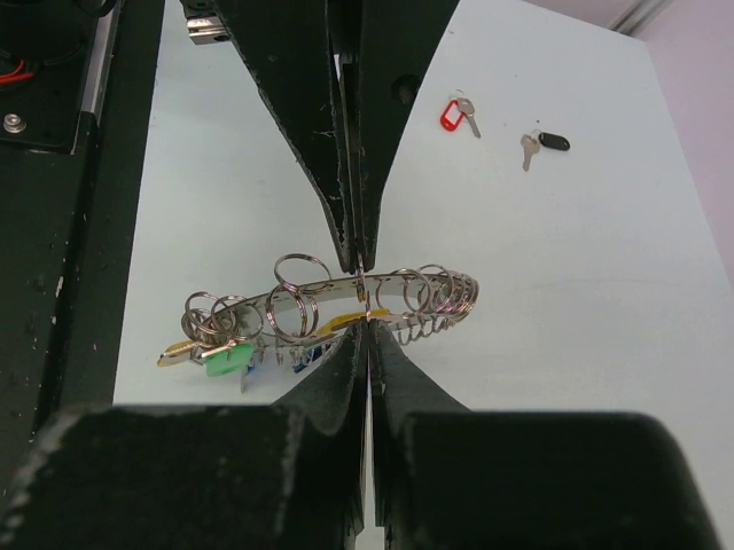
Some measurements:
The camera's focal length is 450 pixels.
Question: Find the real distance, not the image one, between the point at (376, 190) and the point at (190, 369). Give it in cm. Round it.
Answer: Best guess: 25 centimetres.

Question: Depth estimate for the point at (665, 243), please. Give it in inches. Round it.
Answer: Approximately 22 inches.

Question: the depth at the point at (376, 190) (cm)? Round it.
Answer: Its depth is about 14 centimetres.

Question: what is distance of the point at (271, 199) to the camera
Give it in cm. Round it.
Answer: It's about 40 centimetres away.

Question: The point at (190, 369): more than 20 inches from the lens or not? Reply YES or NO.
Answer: NO

